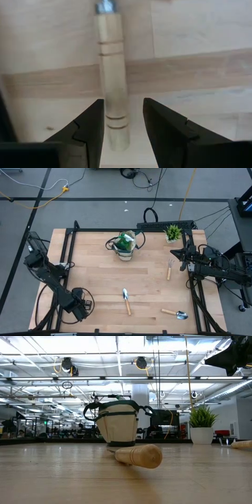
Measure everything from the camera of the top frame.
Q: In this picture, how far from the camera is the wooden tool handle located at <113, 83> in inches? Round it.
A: 4 in or so.
